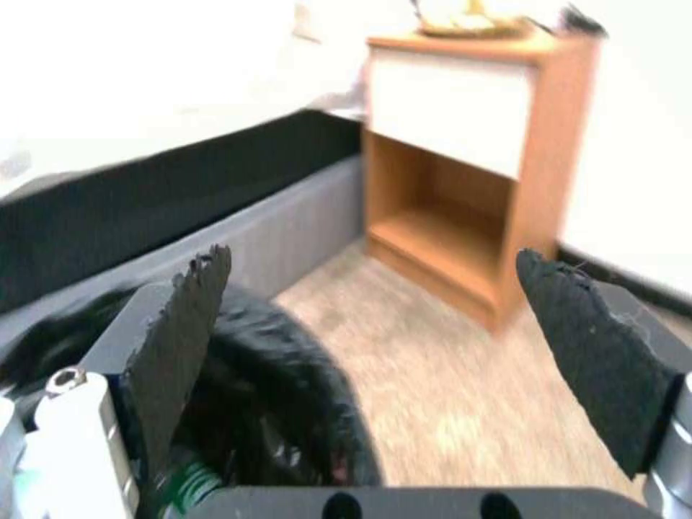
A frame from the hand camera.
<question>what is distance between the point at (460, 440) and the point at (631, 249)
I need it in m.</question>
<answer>Estimated: 0.56 m.</answer>
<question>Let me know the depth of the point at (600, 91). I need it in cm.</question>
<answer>It's about 77 cm away.</answer>
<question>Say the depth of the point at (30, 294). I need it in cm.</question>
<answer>57 cm.</answer>
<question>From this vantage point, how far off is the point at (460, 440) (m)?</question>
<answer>Close to 0.60 m.</answer>
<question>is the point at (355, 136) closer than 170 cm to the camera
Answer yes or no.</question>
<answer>yes</answer>
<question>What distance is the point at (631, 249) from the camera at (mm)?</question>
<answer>Close to 801 mm.</answer>
